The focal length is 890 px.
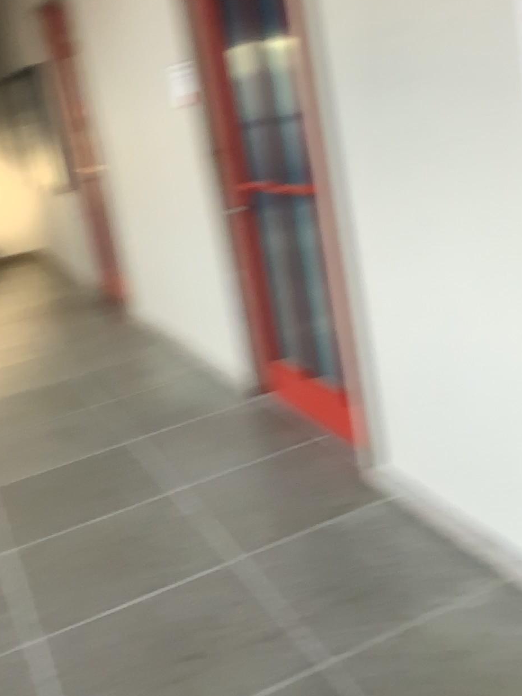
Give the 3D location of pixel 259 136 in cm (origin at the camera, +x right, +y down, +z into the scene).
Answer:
(-1, -98, 409)

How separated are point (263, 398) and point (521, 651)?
2291 millimetres

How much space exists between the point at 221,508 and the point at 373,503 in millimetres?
588

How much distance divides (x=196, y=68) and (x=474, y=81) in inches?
90.0

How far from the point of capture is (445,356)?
283cm

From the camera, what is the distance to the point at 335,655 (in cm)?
251

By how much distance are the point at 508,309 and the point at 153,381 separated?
9.58 feet

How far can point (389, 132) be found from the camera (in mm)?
2760

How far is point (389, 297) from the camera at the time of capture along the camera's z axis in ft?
10.0

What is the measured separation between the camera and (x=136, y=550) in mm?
3291

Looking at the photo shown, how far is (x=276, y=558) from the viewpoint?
120 inches

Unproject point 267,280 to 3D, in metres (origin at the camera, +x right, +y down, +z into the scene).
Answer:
(0.03, -0.33, 4.35)

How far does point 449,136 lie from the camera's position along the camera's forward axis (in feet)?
8.11

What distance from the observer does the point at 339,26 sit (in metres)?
2.85

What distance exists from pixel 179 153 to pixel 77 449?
5.57 feet

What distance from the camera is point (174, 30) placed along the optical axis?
4385mm

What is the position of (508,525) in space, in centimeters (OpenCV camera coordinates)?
(76, 54, 276)

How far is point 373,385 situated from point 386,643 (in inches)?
41.3
